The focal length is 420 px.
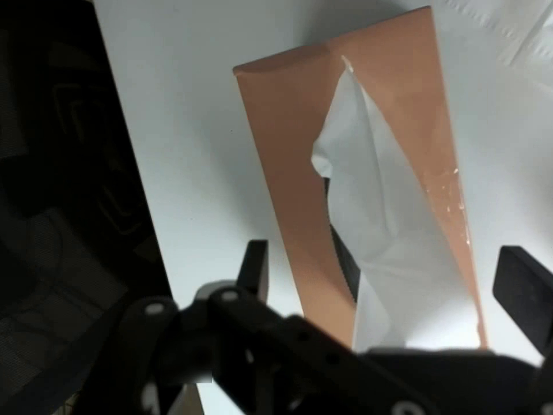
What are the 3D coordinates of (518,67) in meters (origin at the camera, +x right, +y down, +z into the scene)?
(0.179, -0.104, 0.302)

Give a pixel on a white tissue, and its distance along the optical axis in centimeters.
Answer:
[389, 214], 15.0 centimeters

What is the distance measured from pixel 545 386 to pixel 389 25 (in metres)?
0.19

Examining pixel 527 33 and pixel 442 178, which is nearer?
pixel 442 178

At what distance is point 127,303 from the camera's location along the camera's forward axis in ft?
2.03

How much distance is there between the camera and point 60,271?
1.890 feet

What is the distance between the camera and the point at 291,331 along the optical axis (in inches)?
3.63

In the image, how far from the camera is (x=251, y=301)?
113 millimetres

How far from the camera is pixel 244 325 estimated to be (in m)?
0.10

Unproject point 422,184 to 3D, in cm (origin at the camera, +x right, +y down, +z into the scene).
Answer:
(8.2, -1.3, 23.4)

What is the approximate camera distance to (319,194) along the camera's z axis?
0.26 m

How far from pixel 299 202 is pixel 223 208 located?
0.18 metres

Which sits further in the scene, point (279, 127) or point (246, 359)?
point (279, 127)

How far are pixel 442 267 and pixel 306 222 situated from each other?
0.426 feet

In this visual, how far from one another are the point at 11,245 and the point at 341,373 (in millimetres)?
576

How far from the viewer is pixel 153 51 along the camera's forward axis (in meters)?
0.41

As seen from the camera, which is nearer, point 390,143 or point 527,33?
point 390,143

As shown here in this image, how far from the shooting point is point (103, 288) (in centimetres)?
60.5
